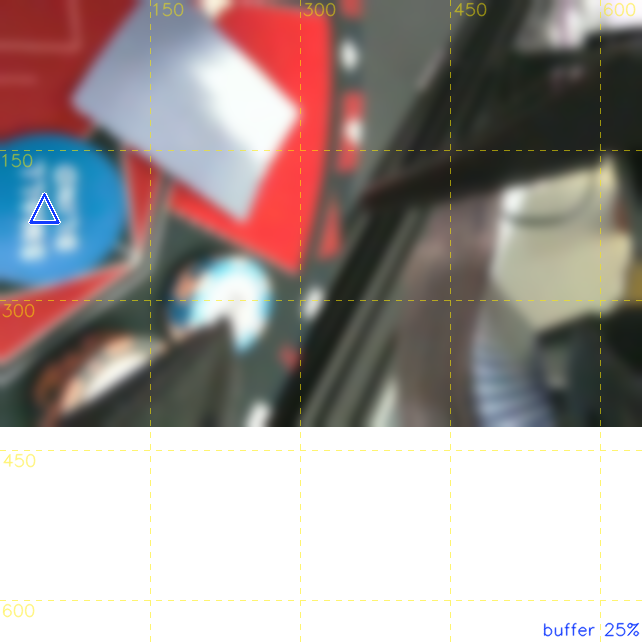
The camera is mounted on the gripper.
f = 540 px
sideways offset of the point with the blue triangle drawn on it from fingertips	left: 4.5 in
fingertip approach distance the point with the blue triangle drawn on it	2.9 in
